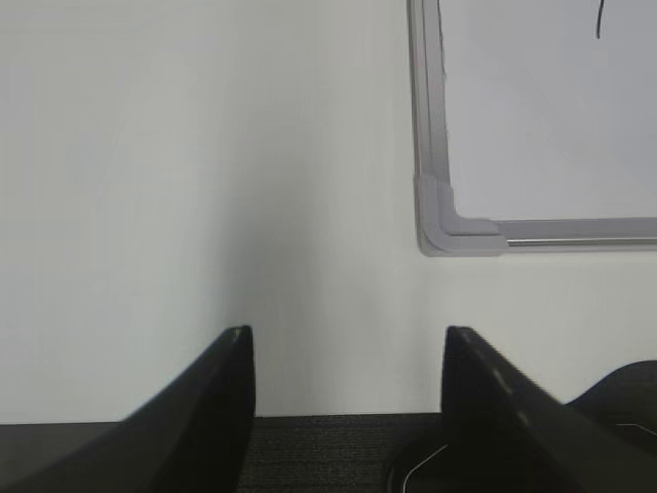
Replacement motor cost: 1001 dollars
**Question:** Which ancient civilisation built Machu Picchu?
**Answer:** The Inca

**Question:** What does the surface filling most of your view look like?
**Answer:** It is a smooth, plain, pale grey or white surface.

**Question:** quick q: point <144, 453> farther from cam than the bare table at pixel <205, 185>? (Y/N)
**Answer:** N

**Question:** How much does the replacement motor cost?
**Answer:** The replacement motor costs 1001 dollars.

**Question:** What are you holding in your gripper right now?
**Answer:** Nothing

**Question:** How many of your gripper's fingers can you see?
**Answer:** Two

